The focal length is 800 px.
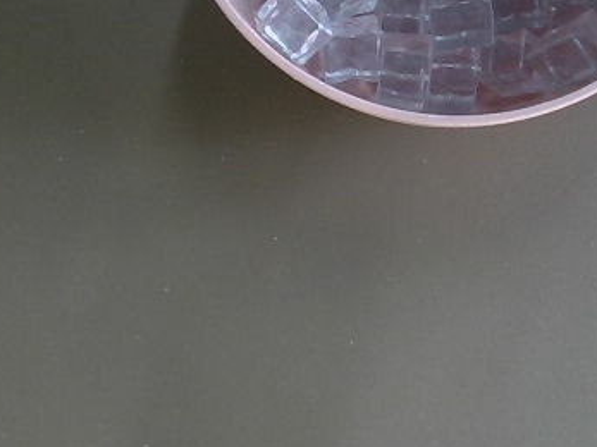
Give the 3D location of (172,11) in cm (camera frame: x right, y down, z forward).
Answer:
(-5.9, -10.0, 37.9)

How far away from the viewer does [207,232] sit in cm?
36.9

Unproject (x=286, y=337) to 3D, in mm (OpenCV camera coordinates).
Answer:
(-5, 52, 361)

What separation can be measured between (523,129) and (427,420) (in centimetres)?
13.9

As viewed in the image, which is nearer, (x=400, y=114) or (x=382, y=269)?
(x=400, y=114)

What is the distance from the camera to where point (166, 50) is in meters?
0.378

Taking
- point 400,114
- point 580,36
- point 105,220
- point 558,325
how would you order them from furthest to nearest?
point 105,220, point 558,325, point 580,36, point 400,114

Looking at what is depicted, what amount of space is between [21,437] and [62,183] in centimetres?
11.6

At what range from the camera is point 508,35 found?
30.5 centimetres

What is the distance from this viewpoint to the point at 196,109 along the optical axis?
14.72 inches

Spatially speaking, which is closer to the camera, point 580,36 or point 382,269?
point 580,36

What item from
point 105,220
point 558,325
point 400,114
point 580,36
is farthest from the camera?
point 105,220

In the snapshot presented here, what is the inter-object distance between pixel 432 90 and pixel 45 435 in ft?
0.755

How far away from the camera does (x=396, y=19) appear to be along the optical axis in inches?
12.35

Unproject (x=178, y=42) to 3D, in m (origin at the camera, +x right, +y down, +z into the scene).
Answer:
(-0.056, -0.085, 0.377)

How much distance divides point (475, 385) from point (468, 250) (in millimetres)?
61

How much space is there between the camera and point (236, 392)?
1.186 feet

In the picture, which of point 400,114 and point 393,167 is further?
point 393,167

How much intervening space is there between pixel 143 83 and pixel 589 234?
21.7 cm

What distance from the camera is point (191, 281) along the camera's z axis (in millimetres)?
368

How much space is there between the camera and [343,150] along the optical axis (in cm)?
36.5

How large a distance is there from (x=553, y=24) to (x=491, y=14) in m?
0.024

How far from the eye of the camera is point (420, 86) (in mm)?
309
